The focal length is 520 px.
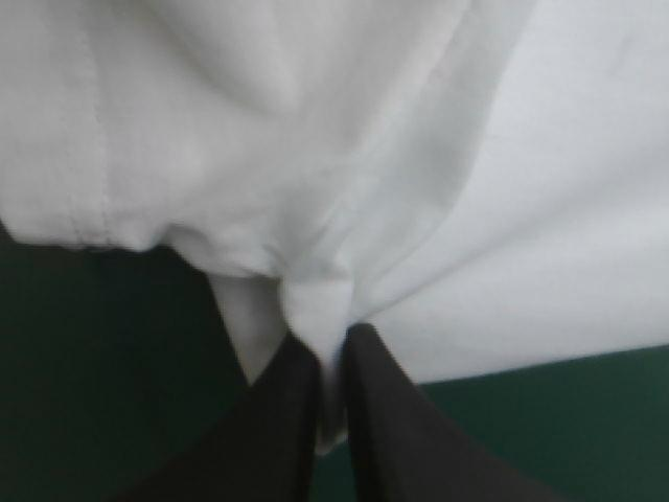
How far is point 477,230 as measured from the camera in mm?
122

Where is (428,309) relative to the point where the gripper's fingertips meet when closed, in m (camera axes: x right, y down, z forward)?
(0.023, -0.010, 0.013)

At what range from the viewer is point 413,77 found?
10.6 cm

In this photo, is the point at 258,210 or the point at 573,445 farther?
the point at 573,445

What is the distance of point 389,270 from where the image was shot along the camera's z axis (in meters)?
0.12

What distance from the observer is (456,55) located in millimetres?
107

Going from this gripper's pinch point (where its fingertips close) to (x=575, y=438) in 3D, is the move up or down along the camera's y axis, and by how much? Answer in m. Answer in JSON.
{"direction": "down", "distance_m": 0.035}

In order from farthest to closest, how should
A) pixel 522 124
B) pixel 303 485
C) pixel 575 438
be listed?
1. pixel 575 438
2. pixel 522 124
3. pixel 303 485

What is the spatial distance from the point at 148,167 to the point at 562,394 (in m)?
0.13

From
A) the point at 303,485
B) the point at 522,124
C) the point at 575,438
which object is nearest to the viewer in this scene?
the point at 303,485

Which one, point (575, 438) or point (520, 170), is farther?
point (575, 438)

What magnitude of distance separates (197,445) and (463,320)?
0.08m

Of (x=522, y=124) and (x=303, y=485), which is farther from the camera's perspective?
(x=522, y=124)

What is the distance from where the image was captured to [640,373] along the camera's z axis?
156 millimetres

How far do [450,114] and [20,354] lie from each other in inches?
4.65

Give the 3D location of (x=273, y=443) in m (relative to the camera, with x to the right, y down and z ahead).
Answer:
(-0.008, 0.030, 0.071)

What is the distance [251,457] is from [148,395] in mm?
83

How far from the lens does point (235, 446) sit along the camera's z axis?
7.1 cm

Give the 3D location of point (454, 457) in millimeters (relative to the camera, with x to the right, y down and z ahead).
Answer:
(16, 30, 68)

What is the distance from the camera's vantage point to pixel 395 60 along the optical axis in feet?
0.34

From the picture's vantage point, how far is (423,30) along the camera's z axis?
4.07 inches

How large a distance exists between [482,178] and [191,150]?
64 mm

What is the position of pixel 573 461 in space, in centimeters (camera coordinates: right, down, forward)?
(7.8, 7.6, 16.7)

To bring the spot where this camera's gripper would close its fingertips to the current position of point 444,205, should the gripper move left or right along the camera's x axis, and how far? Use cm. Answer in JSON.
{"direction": "right", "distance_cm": 2.4}

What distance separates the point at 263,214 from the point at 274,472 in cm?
5.5

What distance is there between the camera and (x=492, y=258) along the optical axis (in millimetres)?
130

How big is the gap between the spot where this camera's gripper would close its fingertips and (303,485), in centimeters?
3.4
